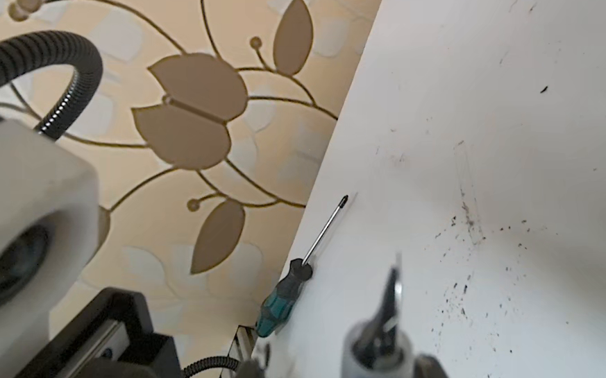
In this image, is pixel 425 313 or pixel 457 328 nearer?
pixel 457 328

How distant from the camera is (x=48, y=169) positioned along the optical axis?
0.288ft

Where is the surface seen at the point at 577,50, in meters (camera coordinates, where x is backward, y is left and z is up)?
(-0.278, -0.177, 0.084)

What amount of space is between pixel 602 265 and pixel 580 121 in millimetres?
81

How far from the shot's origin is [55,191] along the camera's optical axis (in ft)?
0.282

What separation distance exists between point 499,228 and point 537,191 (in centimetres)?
3.5

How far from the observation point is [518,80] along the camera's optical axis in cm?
32.2

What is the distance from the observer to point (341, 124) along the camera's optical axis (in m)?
0.618

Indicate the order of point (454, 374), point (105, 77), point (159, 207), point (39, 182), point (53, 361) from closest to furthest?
point (39, 182) → point (53, 361) → point (454, 374) → point (105, 77) → point (159, 207)

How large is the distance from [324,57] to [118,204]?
350 millimetres

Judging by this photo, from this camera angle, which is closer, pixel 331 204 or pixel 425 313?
pixel 425 313

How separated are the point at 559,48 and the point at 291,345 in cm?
40.6

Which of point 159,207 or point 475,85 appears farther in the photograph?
point 159,207

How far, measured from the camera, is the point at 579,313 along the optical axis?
0.780 ft

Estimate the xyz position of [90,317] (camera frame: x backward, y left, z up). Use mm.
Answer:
(-159, 66, -36)

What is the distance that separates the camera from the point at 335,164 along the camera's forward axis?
596mm

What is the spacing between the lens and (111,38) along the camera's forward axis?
2.003 ft

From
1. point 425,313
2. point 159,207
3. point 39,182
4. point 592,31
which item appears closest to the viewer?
point 39,182

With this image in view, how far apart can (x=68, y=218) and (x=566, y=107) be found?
0.927ft

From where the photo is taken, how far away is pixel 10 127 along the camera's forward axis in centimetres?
9.1

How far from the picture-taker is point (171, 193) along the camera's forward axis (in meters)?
0.673

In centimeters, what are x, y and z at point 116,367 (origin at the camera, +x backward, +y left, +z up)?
(-14.0, 5.0, -4.4)

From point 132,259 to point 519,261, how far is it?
0.540m
